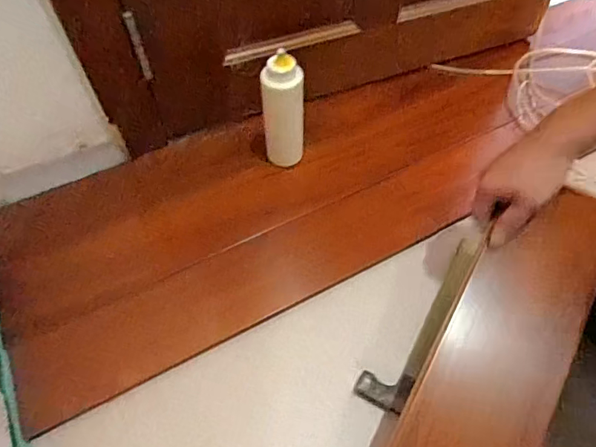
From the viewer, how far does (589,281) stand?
511 mm

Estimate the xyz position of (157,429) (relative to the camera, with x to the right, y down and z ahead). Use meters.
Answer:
(-0.177, 0.259, 0.590)

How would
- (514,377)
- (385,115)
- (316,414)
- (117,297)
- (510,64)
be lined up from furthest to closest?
(510,64) > (385,115) > (117,297) > (316,414) > (514,377)

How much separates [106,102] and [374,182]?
1.488 feet

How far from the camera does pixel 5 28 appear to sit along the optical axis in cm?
59.5

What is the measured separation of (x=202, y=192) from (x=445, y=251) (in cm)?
40.6

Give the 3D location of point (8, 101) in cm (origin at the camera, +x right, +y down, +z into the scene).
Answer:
(-42.4, -18.0, 67.3)

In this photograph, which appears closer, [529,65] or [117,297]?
[117,297]

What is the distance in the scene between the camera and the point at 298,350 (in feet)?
2.112

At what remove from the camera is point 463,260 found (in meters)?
0.697

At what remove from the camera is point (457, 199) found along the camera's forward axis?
754mm

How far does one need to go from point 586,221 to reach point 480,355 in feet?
0.650

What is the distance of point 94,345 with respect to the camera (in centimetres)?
64.1

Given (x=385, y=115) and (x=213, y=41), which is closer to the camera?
(x=213, y=41)

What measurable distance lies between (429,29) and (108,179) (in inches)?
26.48

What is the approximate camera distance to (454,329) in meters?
0.503

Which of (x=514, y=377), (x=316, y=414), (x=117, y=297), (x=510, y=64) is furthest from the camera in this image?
(x=510, y=64)

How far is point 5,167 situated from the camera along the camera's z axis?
732 millimetres

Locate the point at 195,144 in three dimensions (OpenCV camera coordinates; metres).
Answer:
(-0.180, -0.139, 0.798)

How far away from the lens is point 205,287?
680mm

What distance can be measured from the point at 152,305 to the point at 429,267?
416mm

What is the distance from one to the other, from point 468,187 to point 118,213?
1.910 feet

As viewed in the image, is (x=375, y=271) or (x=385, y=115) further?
(x=385, y=115)
